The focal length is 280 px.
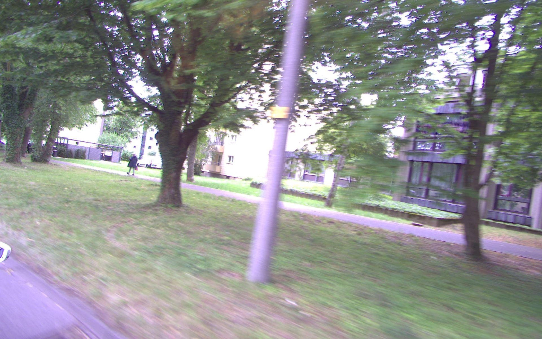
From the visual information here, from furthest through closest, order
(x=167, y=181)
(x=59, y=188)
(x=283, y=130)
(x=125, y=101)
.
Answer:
1. (x=59, y=188)
2. (x=167, y=181)
3. (x=125, y=101)
4. (x=283, y=130)

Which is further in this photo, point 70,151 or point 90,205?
point 70,151

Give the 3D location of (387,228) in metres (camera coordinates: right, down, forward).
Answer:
(4.26, 1.84, 10.31)

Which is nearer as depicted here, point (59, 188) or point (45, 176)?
point (59, 188)

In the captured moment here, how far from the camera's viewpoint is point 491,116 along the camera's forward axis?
12.6 feet

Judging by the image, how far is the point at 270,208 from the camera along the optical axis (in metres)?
3.57

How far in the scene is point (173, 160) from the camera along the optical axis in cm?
858

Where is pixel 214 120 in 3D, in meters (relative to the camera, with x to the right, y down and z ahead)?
(-1.70, -1.60, 8.15)

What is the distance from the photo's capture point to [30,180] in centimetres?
1150

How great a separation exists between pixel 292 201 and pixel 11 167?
51.6 ft

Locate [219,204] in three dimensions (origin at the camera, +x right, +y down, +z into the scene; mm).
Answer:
(-2303, 1131, 12132)

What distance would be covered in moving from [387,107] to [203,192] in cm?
1303

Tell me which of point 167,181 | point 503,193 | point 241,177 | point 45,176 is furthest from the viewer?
point 241,177

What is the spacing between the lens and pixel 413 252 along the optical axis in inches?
297

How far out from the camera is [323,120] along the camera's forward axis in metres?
8.66

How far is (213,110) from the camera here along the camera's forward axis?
8964mm

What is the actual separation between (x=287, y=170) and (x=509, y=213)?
17.9 m

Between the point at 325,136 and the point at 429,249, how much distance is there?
487 cm

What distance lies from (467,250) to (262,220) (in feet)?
20.3

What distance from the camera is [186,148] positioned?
8745 millimetres

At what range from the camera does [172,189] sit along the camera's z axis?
28.4 feet

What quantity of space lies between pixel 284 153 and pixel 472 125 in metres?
7.22

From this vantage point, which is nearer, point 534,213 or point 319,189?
point 534,213
